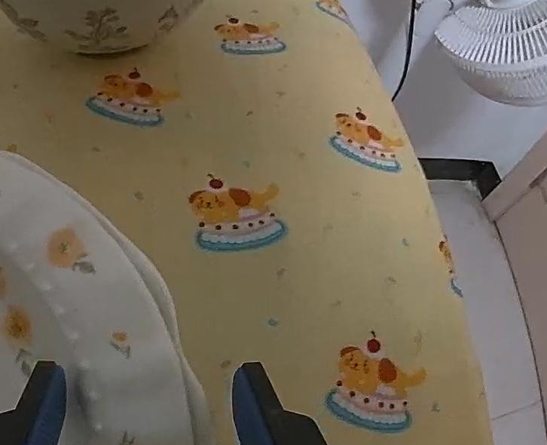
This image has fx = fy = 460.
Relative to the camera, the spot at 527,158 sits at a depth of 105.9 cm.
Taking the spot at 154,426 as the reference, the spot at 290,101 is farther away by 12.4 cm.
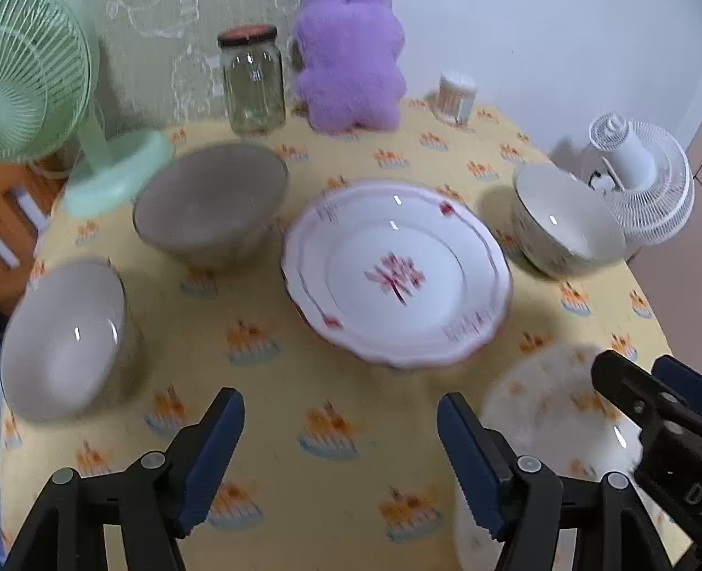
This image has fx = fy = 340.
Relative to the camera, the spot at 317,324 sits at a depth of 21.4 cm.
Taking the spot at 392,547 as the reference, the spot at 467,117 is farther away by 27.8 cm.
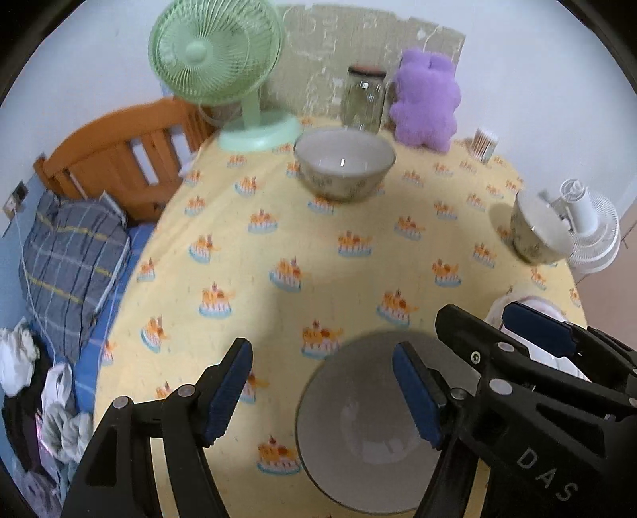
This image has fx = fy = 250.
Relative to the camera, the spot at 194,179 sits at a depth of 33.9 cm.
